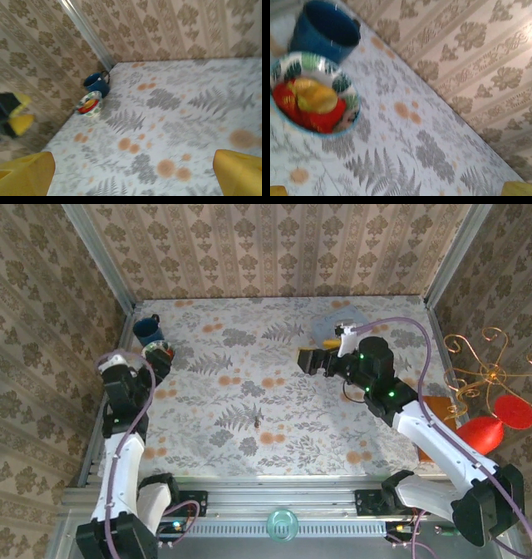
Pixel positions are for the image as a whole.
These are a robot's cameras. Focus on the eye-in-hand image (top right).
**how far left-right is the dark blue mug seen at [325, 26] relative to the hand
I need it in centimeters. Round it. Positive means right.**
-11

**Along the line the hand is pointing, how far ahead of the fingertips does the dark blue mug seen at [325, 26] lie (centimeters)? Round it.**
30

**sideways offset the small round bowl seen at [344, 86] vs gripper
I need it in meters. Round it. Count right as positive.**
-0.07

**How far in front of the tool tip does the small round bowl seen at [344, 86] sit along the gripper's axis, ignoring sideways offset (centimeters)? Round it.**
24

